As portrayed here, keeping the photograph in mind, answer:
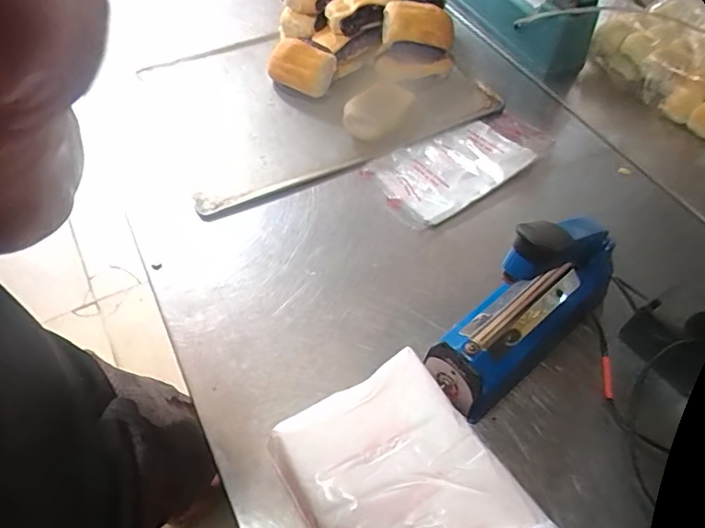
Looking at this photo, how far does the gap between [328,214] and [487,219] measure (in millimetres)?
193

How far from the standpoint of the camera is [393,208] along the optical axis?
2.138 feet

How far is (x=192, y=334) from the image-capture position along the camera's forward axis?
542 millimetres

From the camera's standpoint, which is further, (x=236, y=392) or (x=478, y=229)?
(x=478, y=229)

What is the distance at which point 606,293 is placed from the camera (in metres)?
0.567

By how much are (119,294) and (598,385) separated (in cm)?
129.0

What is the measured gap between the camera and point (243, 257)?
0.599 metres

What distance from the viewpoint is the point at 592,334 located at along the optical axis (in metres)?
0.540

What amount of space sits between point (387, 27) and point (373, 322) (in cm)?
44.9

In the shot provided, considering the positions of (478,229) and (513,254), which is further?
(478,229)

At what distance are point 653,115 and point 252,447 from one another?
696 millimetres

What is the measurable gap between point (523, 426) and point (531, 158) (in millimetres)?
345

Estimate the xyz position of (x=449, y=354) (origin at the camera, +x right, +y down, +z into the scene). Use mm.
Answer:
(84, 79, 457)

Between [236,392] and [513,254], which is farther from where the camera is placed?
[236,392]

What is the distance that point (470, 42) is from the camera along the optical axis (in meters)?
0.867

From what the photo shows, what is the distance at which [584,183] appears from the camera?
0.676m

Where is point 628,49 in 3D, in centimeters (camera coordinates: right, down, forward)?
(40.9, -31.9, 77.8)

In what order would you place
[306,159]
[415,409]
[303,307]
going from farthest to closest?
[306,159]
[303,307]
[415,409]

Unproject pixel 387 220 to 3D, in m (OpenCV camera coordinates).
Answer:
(0.043, -0.053, 0.634)

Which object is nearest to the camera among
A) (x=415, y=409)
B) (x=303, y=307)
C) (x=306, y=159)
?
(x=415, y=409)

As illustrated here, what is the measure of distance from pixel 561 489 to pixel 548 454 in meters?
0.030

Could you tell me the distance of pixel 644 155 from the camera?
2.478ft

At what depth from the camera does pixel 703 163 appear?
72.7 cm
